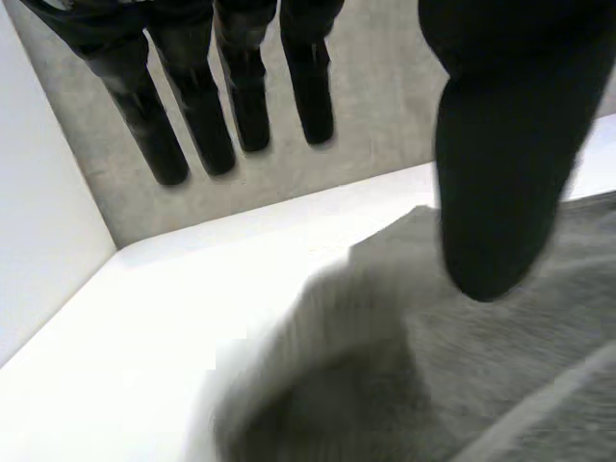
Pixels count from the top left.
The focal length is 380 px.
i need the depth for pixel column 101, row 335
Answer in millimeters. Its depth is about 398 millimeters.
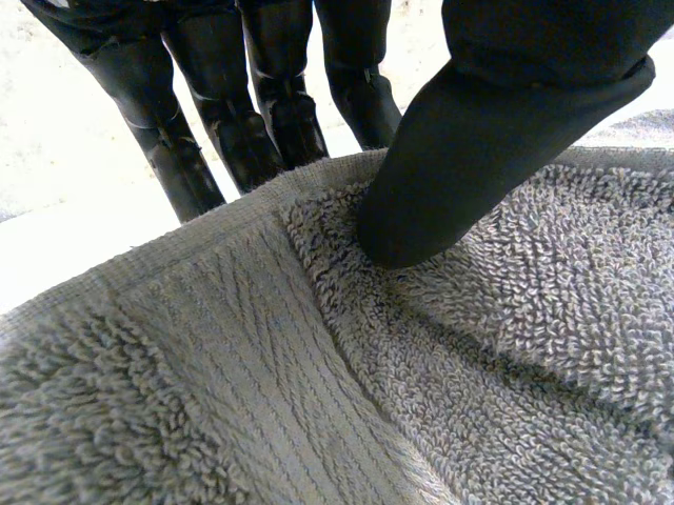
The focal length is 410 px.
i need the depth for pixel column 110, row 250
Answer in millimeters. Its depth is about 403 millimeters.
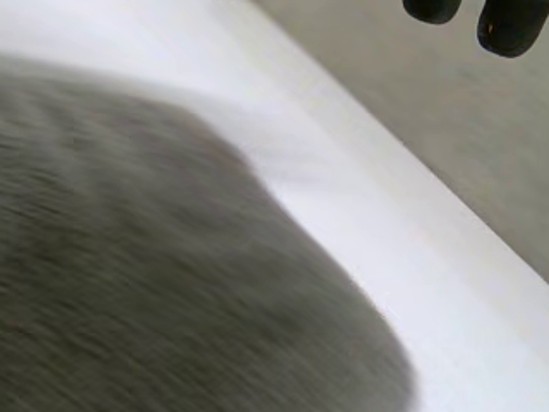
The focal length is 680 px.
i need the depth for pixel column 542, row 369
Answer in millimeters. Its depth is about 488 millimeters.
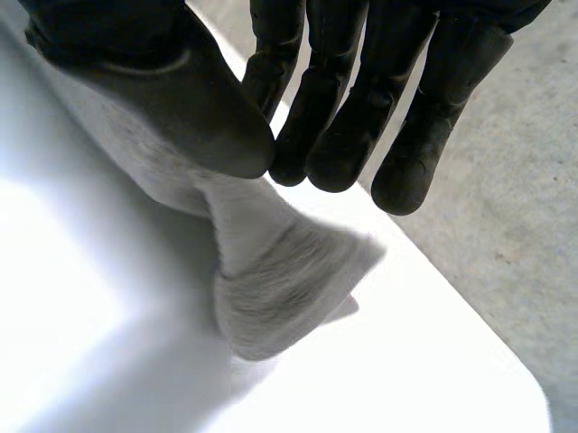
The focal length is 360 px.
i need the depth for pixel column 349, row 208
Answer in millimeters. Its depth is about 630 millimeters.
